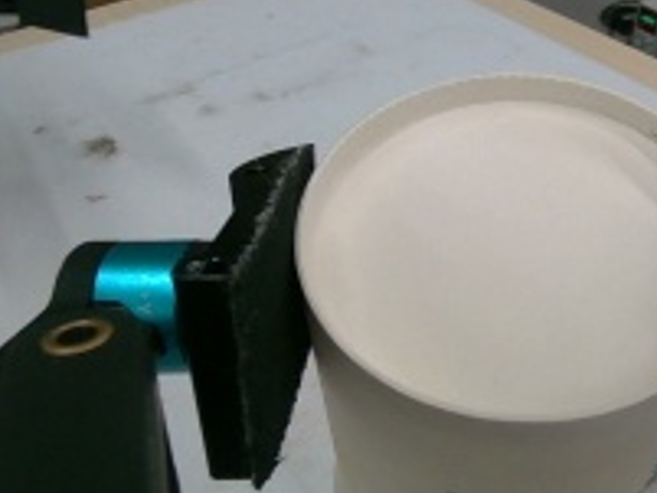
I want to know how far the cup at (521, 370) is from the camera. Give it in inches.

It's roughly 2.9 inches from the lens.

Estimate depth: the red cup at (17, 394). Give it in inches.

I don't see a red cup.

